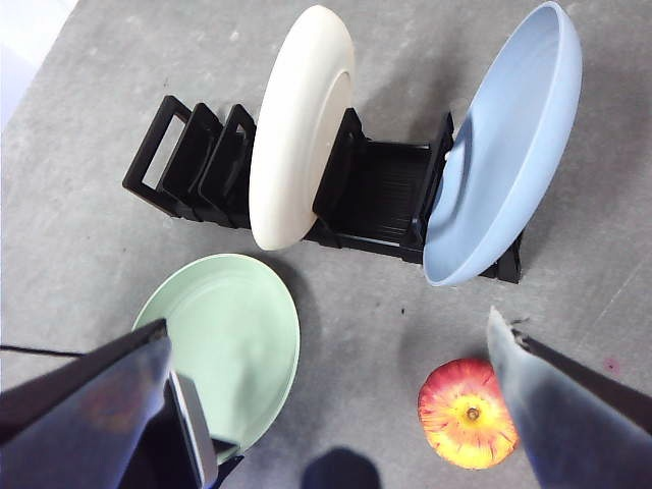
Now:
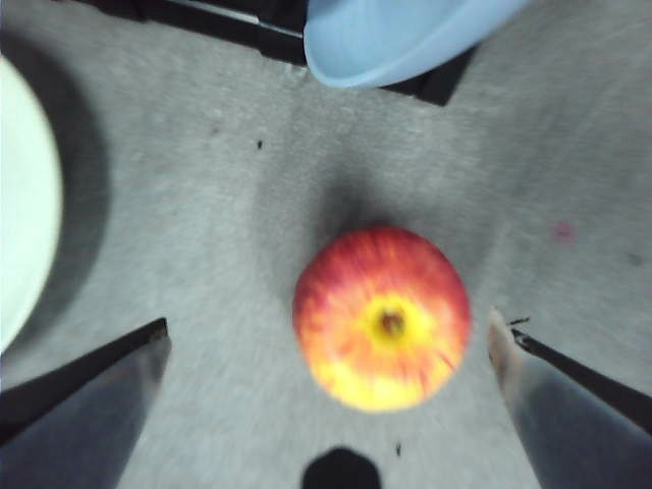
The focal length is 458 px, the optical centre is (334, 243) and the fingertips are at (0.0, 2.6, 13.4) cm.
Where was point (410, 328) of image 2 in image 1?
[483, 416]
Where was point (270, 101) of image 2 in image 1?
[408, 285]
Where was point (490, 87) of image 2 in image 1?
[548, 270]
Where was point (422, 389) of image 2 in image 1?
[491, 453]
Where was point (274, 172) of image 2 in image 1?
[411, 327]
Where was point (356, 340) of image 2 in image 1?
[449, 420]
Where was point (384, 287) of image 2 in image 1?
[465, 390]
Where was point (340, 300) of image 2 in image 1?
[440, 396]
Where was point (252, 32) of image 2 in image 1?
[397, 250]
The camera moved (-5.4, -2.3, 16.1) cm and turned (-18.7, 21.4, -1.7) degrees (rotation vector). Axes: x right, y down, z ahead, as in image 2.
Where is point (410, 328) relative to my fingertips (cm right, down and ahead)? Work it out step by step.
In image 1: (483, 416)
Lens distortion: small
Without the rotation = (483, 416) rotated by (18.7, -21.4, 1.7) degrees = (299, 255)
Parallax in x = 299 − 410 = -111 px
Pixels from centre = 299 − 334 = -35 px
Depth = (focal length × move right − pixels from centre × move ahead) / parallax = (458 × (-5.4) − (-35) × 16.1) / (-111) = (-2473.2 − (-563.5)) / (-111) = -1909.7 / (-111) = 17.2 cm
Right of the camera = (x − centre x) × depth / focal length = (410 − 334) × 17.2 / 458 = 2.9 cm
Down from the camera = (y − centre y) × depth / focal length = (328 − 243) × 17.2 / 458 = 3.2 cm
From the fingertips = (right, down, depth) − fingertips = (2.9, 3.2, 17.2) − (0.0, 2.6, 13.4) = (2.9, 0.6, 3.8) cm
Between the fingers? no
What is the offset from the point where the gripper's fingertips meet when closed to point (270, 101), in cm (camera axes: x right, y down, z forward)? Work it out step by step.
In image 1: (408, 285)
Lens distortion: small
Without the rotation = (408, 285) rotated by (18.7, -21.4, 1.7) degrees = (234, 131)
Parallax in x = 234 − 270 = -36 px
Pixels from centre = 234 − 334 = -100 px
Depth = (focal length × move right − pixels from centre × move ahead) / parallax = (458 × (-5.4) − (-100) × 16.1) / (-36) = (-2473.2 − (-1610)) / (-36) = -863.2 / (-36) = 24.0 cm
Right of the camera = (x − centre x) × depth / focal length = (270 − 334) × 24.0 / 458 = -3.4 cm
Down from the camera = (y − centre y) × depth / focal length = (101 − 243) × 24.0 / 458 = -7.4 cm
From the fingertips = (right, down, depth) − fingertips = (-3.4, -7.4, 24.0) − (0.0, 2.6, 13.4) = (-3.4, -10.0, 10.6) cm
Between the fingers? no
